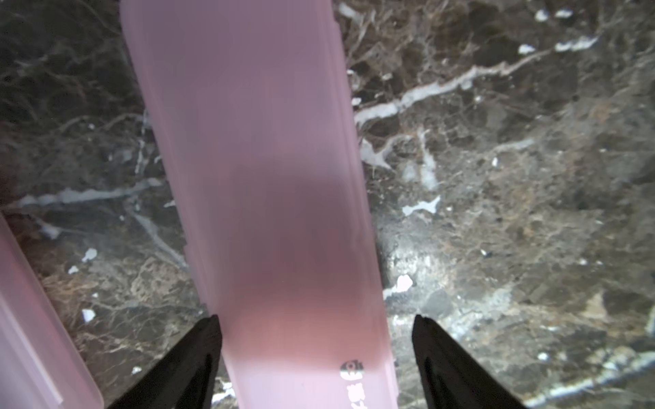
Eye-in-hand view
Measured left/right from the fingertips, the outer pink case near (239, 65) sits 3 centimeters to the left.
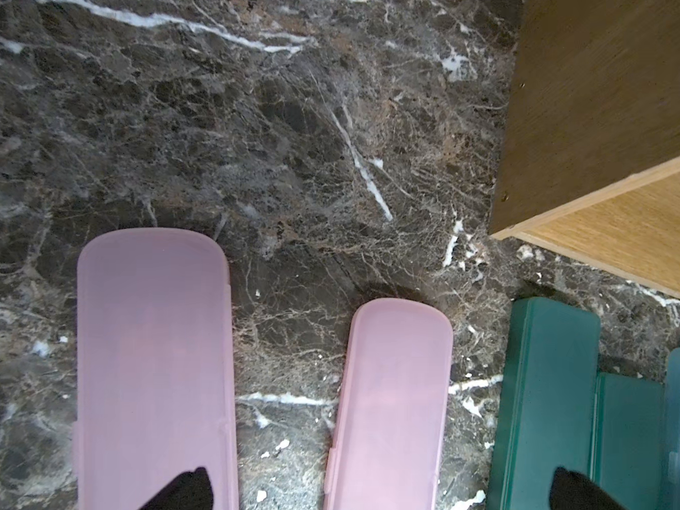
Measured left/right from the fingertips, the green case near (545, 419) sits 12 centimeters to the right.
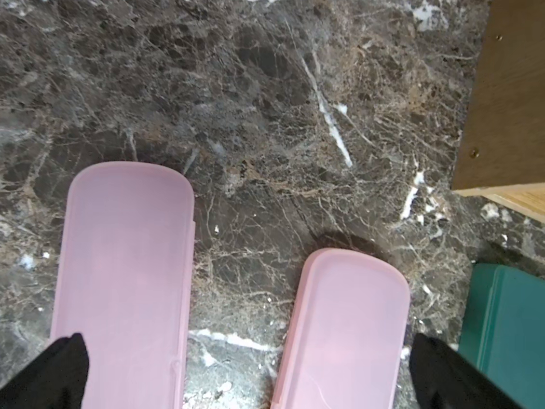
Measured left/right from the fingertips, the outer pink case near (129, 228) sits 7 centimeters to the left.
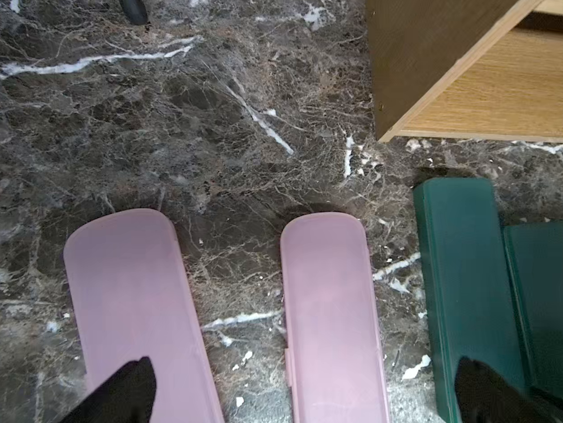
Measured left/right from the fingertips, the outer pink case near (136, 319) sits 12 centimeters to the left.
